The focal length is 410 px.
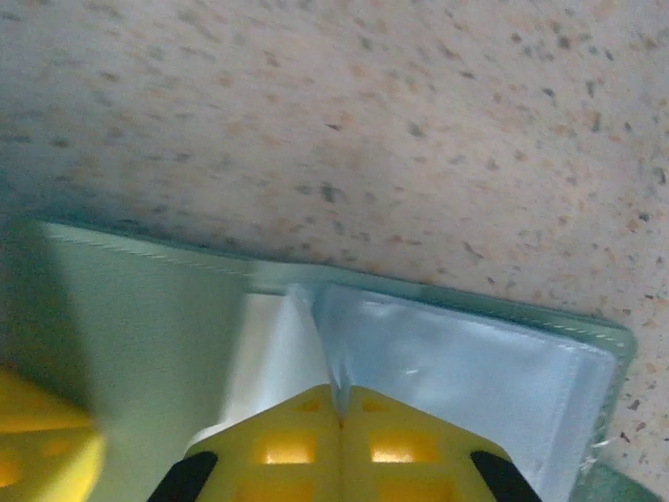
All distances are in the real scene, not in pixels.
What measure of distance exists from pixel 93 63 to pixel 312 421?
0.10 m

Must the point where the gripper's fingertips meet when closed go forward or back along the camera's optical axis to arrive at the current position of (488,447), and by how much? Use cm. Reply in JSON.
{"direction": "back", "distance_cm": 2.9}

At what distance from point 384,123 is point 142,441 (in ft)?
0.35

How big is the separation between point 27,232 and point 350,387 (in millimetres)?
90

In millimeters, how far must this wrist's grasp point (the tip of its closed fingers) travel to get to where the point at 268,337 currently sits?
27

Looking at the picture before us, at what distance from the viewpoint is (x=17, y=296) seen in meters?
0.11

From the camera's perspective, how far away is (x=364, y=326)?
107 mm

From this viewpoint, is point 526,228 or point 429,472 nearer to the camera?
point 429,472

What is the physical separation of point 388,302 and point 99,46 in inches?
3.70

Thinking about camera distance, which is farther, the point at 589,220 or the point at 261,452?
the point at 589,220

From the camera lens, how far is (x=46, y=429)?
0.10 m

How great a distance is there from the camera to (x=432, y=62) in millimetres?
98

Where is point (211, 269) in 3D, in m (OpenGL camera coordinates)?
(-0.032, -0.004, -0.104)

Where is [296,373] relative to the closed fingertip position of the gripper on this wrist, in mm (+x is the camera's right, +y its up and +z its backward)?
(-12, 3, -15)

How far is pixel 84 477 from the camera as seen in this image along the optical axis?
0.328ft

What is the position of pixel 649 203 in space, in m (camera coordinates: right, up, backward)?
(0.081, 0.013, -0.104)

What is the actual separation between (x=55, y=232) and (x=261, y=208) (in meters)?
0.05

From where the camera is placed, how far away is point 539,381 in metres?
0.11

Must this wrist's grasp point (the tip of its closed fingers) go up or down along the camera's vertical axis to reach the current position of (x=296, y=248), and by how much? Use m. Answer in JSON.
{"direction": "up", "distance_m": 0.036}

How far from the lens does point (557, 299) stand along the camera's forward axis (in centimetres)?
10.9

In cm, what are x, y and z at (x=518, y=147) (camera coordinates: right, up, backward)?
(4.6, 2.7, -10.2)

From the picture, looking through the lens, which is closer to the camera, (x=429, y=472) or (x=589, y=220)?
(x=429, y=472)

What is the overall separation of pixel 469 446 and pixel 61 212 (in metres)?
0.11

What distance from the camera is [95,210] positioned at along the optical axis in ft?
0.34

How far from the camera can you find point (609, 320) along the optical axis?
11.0 cm
